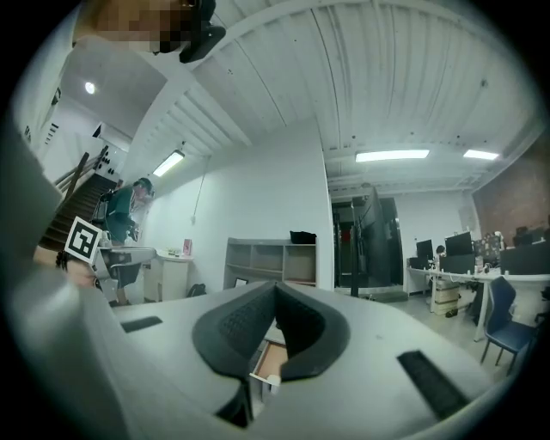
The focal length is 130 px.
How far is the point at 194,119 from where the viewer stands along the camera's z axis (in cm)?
151.4

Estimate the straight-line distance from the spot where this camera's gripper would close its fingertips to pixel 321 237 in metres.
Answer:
1.037

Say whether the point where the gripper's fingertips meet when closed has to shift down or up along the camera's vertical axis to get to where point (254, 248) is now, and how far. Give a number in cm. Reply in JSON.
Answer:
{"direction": "down", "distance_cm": 25.5}

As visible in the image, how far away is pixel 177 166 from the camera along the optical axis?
2.630 m

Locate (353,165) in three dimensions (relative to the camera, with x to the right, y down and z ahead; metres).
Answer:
(1.563, -1.008, 2.243)

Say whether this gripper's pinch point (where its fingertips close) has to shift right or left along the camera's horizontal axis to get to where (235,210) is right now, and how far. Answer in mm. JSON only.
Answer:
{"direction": "left", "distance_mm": 473}

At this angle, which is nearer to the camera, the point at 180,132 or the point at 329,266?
the point at 329,266

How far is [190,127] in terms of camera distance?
165.6cm

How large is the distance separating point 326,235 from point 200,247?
5.348 ft

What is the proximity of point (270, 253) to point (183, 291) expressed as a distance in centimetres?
121.3

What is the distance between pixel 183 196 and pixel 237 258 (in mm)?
1959

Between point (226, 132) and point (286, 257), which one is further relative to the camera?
point (226, 132)

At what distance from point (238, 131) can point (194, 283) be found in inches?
86.62

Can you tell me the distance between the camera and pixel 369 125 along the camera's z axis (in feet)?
4.673

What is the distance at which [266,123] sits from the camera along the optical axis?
165.3 centimetres

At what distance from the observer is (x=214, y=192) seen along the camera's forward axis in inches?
72.89

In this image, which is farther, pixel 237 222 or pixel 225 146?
pixel 225 146

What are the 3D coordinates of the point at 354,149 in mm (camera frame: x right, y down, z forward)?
(1375, -1144, 1887)

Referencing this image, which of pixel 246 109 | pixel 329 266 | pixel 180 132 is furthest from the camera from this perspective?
pixel 180 132

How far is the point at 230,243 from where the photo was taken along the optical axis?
1284 mm

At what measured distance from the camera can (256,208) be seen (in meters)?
1.419

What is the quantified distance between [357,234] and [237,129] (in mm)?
1995

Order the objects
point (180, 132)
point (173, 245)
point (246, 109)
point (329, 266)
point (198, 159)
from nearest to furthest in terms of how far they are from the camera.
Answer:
point (329, 266), point (246, 109), point (180, 132), point (173, 245), point (198, 159)

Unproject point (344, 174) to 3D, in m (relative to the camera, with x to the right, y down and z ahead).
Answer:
(1.505, -0.915, 2.544)

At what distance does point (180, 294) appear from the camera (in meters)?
1.212

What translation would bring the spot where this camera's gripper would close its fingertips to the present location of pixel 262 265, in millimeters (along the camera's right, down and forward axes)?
(-113, 421, 1089)

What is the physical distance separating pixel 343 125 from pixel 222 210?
2.120 m
